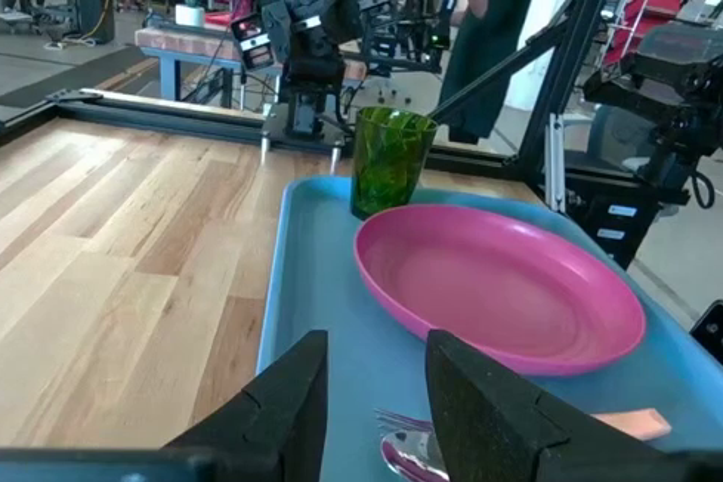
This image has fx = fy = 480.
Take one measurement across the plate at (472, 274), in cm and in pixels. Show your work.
Actual size ≈ 23.7 cm
Opposite edges: (355, 238), (639, 339)
Size in pixels = √((639 − 355)² + (339 − 238)²) = 301 px
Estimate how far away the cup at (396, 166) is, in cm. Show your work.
Actual size ≈ 7.4 cm
Opposite edges: (353, 161), (421, 169)
Size in pixels = √((421 − 353)² + (169 − 161)²) = 68 px
Depth = focal length × actual size ÷ size in pixels = 480 × 7.4 ÷ 68 = 52.2 cm
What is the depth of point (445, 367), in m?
0.09
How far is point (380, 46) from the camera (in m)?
2.54
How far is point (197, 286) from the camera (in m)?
0.40
